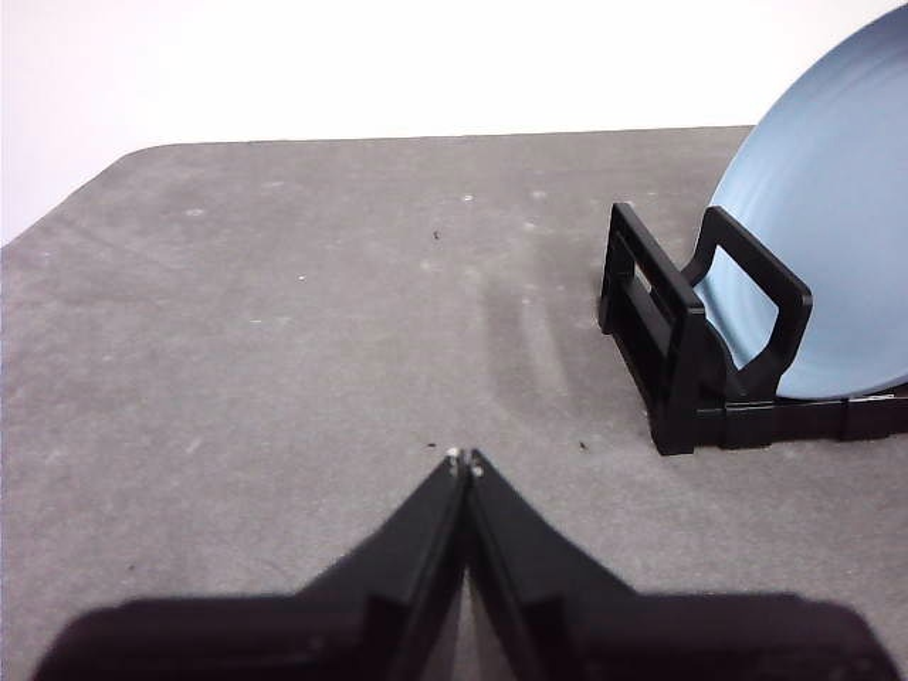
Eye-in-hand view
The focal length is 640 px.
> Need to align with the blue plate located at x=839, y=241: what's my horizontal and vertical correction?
You'd go 0.192 m to the right and 0.003 m up.
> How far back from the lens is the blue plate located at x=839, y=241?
Close to 0.332 m.
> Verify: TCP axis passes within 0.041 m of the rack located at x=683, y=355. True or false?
false
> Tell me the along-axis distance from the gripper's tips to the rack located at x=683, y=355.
About 0.142 m, forward only.
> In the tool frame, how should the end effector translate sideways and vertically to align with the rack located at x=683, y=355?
Aligning the claw with the rack located at x=683, y=355 in the gripper frame takes 0.093 m to the right and 0.031 m down.
